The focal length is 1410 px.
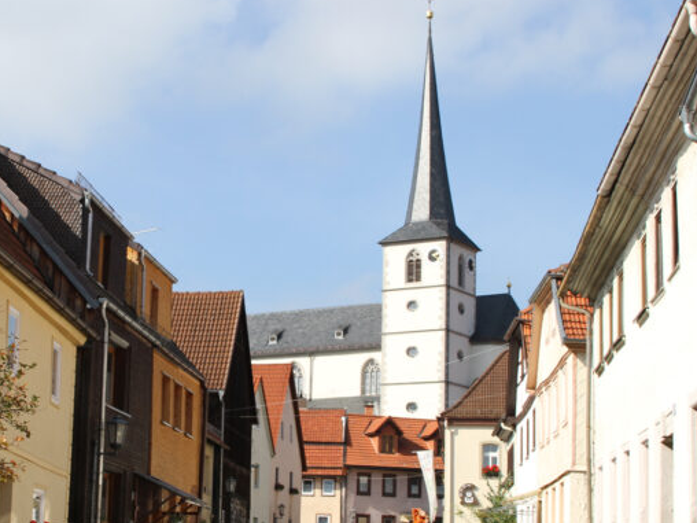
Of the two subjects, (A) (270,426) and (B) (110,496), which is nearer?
(B) (110,496)

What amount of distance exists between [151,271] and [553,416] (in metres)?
10.2

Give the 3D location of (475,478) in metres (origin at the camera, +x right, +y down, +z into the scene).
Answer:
(5.70, 9.76, 63.83)

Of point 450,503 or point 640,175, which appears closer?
point 640,175

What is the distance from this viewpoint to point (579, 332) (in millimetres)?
29625

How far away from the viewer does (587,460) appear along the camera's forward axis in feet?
89.1

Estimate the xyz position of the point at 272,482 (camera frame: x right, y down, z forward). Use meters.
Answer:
(-3.29, 9.55, 60.87)

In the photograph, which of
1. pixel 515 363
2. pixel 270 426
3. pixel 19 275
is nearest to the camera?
pixel 19 275

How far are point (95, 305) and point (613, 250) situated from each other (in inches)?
362

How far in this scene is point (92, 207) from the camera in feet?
87.3

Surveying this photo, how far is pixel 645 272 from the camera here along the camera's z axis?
65.5 feet

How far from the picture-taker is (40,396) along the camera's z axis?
21052 mm

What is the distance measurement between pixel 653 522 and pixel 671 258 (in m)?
3.79

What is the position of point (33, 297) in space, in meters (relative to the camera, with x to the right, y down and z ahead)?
(-4.59, 0.52, 20.40)

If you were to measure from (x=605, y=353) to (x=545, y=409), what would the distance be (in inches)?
466

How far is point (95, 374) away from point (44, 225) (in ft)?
9.58

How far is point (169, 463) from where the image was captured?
32.5 m

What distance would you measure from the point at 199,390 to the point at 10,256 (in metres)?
18.2

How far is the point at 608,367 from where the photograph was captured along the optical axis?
24283 mm

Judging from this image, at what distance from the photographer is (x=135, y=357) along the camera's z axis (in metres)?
28.3

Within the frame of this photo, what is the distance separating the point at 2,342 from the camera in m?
19.0

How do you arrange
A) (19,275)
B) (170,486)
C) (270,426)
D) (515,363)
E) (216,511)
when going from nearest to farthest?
(19,275)
(170,486)
(216,511)
(515,363)
(270,426)

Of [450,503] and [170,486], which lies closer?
[170,486]
